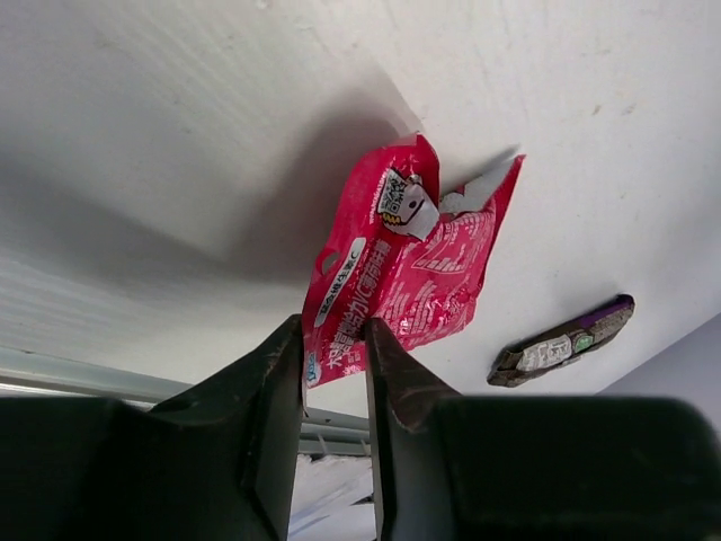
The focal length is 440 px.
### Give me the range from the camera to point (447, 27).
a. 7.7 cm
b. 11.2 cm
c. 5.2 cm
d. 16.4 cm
b

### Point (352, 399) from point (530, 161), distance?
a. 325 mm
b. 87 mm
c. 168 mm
c

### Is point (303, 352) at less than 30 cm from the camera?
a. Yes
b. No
a

